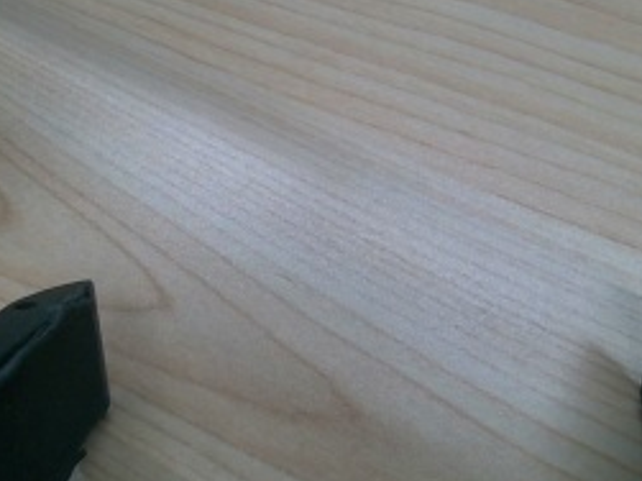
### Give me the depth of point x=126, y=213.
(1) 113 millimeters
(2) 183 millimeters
1

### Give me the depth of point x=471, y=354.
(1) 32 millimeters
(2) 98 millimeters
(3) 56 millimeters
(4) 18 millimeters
2

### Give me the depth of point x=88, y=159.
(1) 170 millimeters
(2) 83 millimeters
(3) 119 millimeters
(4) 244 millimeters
3

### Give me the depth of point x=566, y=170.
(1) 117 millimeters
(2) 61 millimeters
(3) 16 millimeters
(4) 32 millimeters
1

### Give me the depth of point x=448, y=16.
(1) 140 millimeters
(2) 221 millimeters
1

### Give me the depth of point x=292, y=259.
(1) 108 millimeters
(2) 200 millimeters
1

